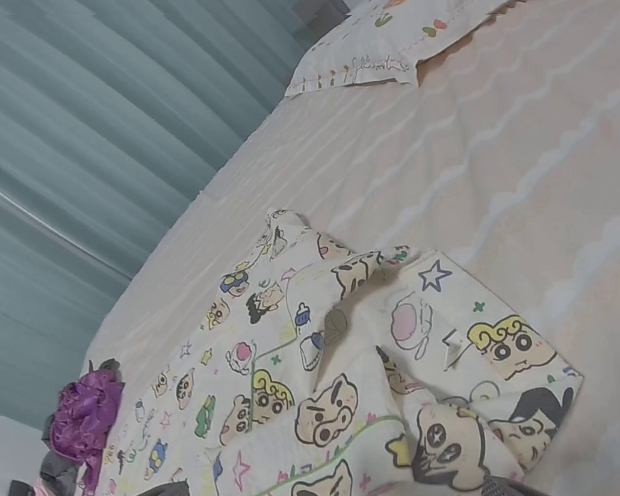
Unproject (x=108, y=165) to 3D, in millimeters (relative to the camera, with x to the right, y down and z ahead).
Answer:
(-959, -436, 1384)

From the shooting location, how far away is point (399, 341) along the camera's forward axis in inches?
7.62

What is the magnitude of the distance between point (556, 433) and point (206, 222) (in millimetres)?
854

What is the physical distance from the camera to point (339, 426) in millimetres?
162

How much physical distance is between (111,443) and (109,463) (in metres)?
0.041

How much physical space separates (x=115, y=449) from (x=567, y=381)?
61.9 centimetres

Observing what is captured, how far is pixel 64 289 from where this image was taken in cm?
149.0

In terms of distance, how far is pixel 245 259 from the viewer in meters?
0.449

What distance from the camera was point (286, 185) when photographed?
0.543m

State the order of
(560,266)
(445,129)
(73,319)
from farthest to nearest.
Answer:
(73,319) → (445,129) → (560,266)

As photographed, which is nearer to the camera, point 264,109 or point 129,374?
point 129,374

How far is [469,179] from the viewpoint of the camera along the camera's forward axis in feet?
0.802

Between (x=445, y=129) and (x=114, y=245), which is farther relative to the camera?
(x=114, y=245)

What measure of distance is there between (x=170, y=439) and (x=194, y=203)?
1.022m

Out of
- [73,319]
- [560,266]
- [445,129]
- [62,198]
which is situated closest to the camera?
[560,266]

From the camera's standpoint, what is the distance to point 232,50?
1394 mm

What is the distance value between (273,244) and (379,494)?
0.302m

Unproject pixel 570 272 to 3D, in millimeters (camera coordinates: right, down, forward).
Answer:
(145, 6, 142)

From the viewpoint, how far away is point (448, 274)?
0.197m

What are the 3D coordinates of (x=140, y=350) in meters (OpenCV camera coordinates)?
(-0.378, 0.206, 0.614)

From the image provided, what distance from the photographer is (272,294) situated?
33.3 centimetres

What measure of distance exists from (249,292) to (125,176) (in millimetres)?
1413

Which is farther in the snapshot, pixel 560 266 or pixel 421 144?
pixel 421 144
